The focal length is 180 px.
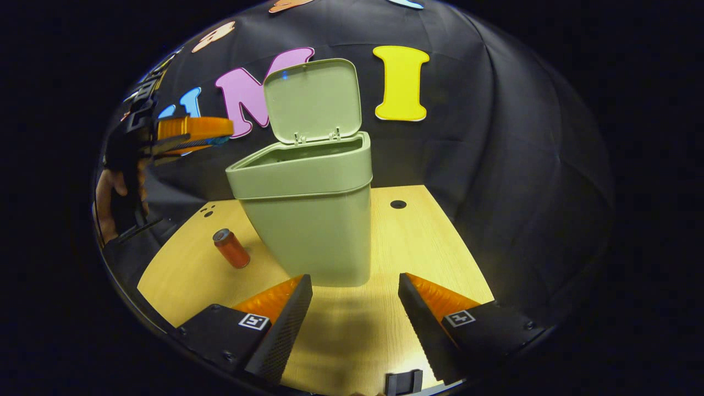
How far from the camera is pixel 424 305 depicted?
0.088 metres

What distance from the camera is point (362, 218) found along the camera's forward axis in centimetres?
23.0

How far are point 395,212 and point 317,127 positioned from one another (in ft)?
1.178

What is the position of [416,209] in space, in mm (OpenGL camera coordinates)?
(208, -19, -543)

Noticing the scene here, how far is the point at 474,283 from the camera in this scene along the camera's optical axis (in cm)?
27.4

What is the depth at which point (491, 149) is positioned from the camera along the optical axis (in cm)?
43.9

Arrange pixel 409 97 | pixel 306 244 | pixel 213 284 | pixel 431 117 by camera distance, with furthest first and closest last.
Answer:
1. pixel 431 117
2. pixel 409 97
3. pixel 213 284
4. pixel 306 244

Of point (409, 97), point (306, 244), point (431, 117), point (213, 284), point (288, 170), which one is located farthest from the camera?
point (431, 117)

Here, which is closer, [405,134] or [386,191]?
[405,134]

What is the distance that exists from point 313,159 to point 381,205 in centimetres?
43.2

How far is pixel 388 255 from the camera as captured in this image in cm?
39.4

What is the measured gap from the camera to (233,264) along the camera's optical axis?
14.32 inches

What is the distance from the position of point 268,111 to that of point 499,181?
71.7 centimetres

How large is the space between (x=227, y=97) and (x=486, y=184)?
95.9cm

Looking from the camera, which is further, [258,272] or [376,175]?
[376,175]

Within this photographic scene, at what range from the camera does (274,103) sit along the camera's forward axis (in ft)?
0.935

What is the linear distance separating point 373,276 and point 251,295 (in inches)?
11.23

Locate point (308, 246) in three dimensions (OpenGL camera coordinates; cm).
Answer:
(-6.5, -7.2, -25.4)

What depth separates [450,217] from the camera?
2.309 feet

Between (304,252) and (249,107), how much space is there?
0.513m

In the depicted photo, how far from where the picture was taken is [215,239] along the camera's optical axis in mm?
327

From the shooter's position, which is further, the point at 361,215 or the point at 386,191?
the point at 386,191

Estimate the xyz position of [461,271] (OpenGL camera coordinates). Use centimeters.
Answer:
(24.4, -17.1, -31.3)
